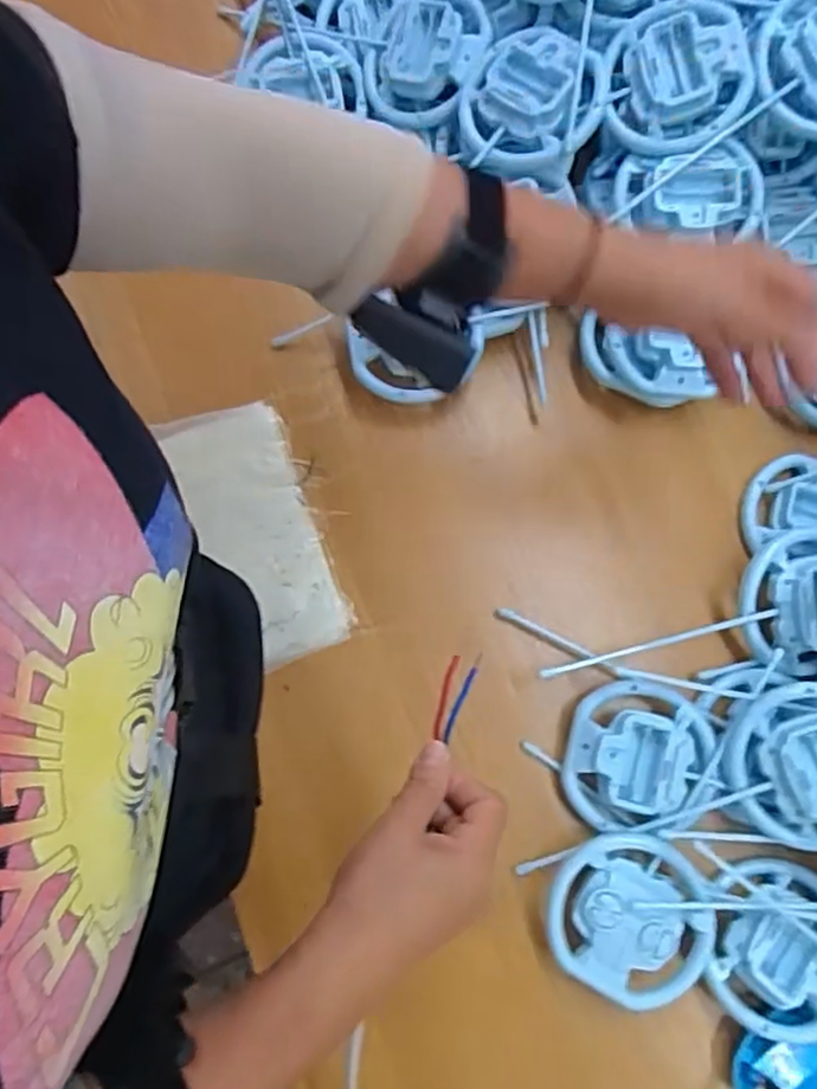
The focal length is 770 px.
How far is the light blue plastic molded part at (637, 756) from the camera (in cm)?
51.7
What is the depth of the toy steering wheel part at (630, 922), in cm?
49.2
